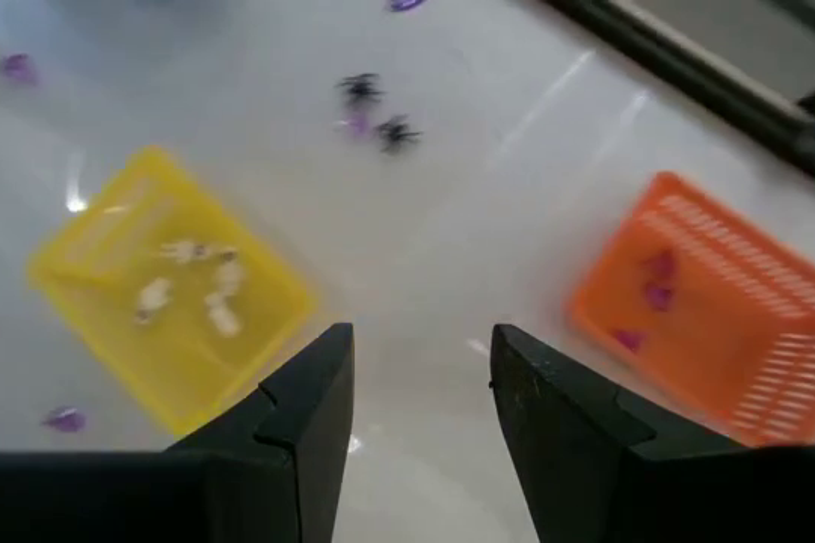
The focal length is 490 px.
If a scanner moves across this frame right to left, which of the small purple cone-shaped trinket at (64, 420) or the black spider at (396, 134) gets scanned earlier? -> the black spider
Assuming x increases rightward, does the yellow basket at (184, 368) have a larger x-coordinate than the image's centre pixel? -> no
